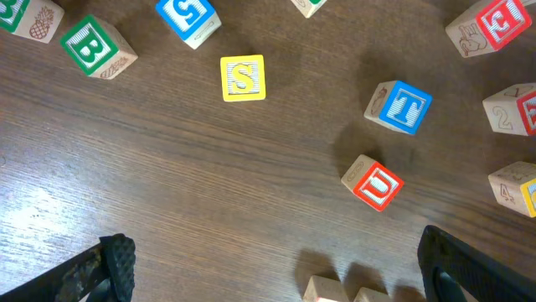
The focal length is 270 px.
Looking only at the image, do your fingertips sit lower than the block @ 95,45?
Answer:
Yes.
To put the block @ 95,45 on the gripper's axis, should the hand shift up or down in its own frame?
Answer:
Up.
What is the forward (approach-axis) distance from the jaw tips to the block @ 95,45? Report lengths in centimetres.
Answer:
About 12.7 centimetres.
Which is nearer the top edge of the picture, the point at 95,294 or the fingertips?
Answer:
The fingertips.
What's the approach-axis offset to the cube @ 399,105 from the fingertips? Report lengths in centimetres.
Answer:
About 12.0 centimetres.
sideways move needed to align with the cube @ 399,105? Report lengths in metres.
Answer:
0.095 metres to the right.
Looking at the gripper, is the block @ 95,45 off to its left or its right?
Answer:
Left.
